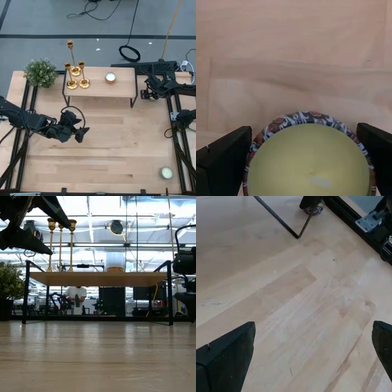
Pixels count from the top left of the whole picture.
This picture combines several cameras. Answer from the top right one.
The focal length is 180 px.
Input: How much space is there between your fingertips and the pale-green candle at x=309, y=162? In m, please. Return JSON.
Output: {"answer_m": 0.032}
